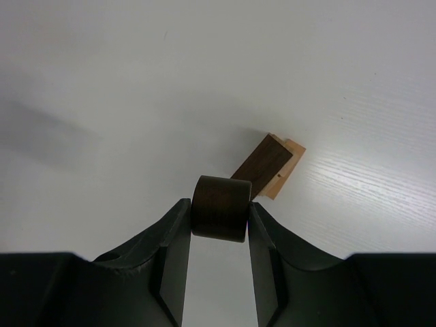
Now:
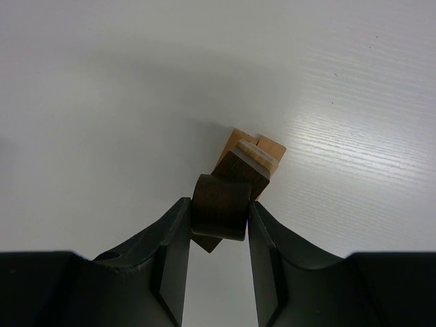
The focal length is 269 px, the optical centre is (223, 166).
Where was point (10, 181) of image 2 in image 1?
[95, 164]
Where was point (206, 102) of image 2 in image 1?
[249, 113]
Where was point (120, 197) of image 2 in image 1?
[177, 180]
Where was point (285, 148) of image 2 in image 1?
[305, 149]
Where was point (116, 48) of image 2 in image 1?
[188, 72]
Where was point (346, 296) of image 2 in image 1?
on the gripper
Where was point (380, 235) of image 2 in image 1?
[377, 221]
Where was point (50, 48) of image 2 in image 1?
[141, 70]
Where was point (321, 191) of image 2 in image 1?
[332, 184]
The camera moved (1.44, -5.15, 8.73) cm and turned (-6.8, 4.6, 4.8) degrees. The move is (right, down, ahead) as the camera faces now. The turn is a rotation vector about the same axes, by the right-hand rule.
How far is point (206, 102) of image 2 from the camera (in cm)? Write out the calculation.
Match in image 1: (249, 113)
Lens distortion: small
With the camera's turn undone = (249, 113) rotated by (6.8, -4.6, -4.8) degrees = (222, 78)
Parallax in y = 78 - 102 = -24 px
Pixels from centre = 78 - 166 = -88 px
Depth = (focal length * move down - pixels from centre * move ahead) / parallax = (269 * (-5.15) - (-88) * 8.73) / (-24) = (-1385.35 - (-768.24)) / (-24) = -617.11 / (-24) = 25.7 cm
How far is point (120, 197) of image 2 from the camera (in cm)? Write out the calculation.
Match in image 1: (177, 180)
Lens distortion: small
With the camera's turn undone = (177, 180) rotated by (6.8, -4.6, -4.8) degrees = (154, 153)
Parallax in y = 153 - 197 = -44 px
Pixels from centre = 153 - 166 = -13 px
Depth = (focal length * move down - pixels from centre * move ahead) / parallax = (269 * (-5.15) - (-13) * 8.73) / (-44) = (-1385.35 - (-113.49)) / (-44) = -1271.86 / (-44) = 28.9 cm
